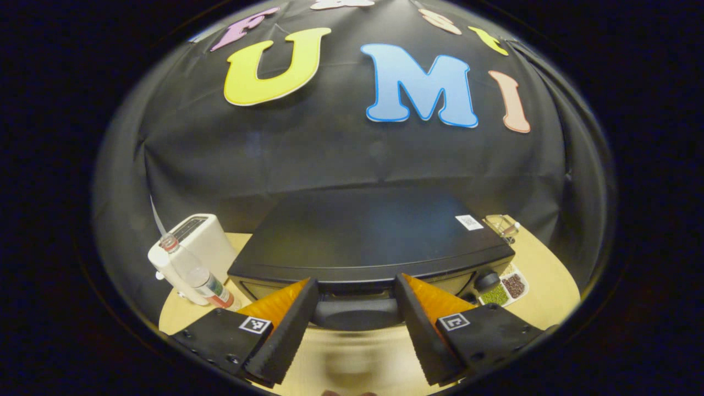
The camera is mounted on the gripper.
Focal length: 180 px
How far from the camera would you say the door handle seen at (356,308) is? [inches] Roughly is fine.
5 in.
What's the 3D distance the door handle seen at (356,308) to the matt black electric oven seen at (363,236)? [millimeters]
107 mm.
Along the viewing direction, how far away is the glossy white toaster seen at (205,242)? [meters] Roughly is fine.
0.29 m.
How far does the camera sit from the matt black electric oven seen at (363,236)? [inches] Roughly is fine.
8 in.
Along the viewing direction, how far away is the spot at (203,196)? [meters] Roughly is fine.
0.45 m.
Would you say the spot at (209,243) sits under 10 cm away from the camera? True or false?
False.
